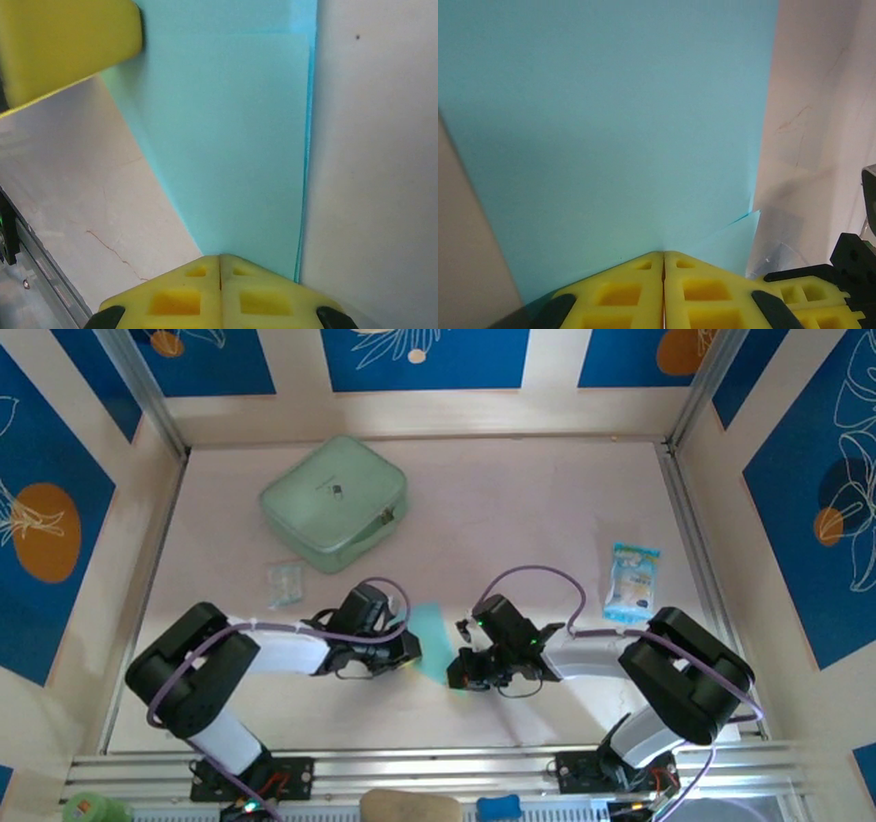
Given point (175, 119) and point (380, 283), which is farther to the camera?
point (175, 119)

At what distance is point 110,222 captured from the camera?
143 millimetres

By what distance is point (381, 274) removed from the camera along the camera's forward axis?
0.062 m

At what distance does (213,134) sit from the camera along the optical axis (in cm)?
8.4

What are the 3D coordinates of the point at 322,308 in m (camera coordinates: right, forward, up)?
(0.021, 0.064, -0.029)

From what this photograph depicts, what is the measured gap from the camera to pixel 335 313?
0.062 meters

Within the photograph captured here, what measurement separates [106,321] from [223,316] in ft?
0.073

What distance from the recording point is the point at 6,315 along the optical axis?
0.465m

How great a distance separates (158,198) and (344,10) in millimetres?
81

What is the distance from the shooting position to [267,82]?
2.70 inches

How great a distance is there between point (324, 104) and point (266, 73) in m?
0.015

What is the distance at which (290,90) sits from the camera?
0.065 metres

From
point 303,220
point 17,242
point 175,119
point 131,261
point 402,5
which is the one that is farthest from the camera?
point 17,242

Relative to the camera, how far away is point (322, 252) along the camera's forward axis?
0.231ft

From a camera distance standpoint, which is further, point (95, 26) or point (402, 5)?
point (95, 26)

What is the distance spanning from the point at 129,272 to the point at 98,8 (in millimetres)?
111

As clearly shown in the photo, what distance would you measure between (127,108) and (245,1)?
0.059 meters

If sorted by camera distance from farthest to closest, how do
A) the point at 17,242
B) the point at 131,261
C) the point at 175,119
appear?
the point at 17,242 > the point at 131,261 > the point at 175,119

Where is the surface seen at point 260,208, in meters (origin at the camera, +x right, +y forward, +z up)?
(0.011, 0.079, -0.011)

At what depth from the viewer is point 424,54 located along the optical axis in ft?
0.159

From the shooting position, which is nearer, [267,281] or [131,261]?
[267,281]

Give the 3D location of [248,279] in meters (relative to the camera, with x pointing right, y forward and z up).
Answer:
(0.007, 0.076, -0.028)

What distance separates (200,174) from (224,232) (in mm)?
18
